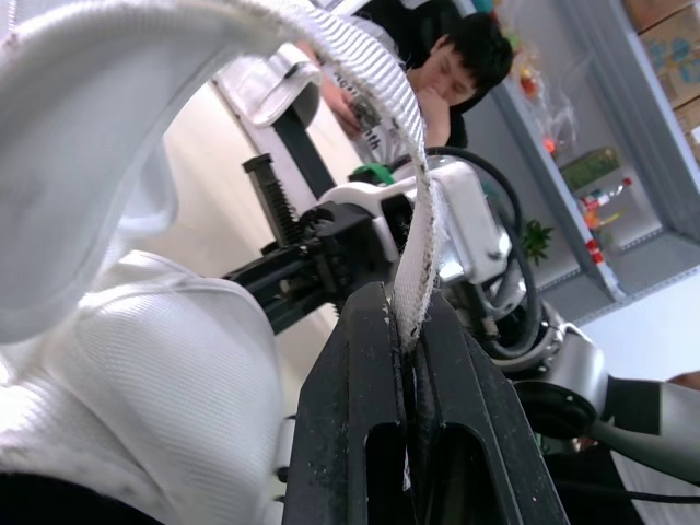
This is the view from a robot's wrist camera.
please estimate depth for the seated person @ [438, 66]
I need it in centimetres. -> 101.0 cm.
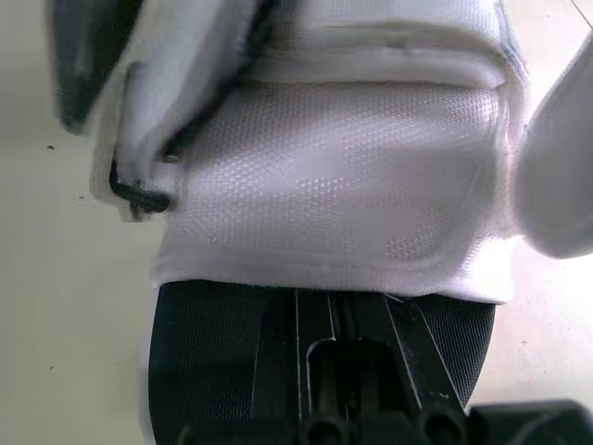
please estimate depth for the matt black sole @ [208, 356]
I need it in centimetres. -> 9.1 cm.
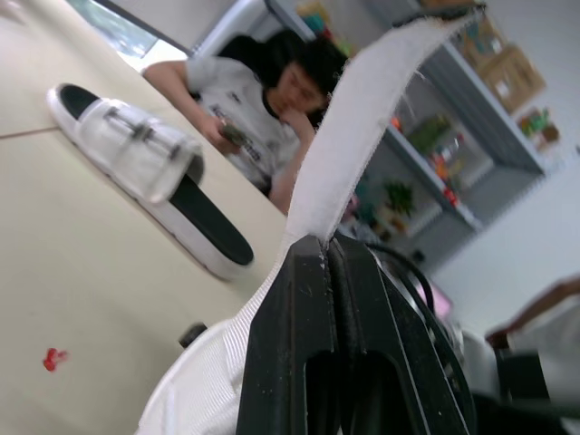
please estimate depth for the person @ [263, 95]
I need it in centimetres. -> 108.5 cm.
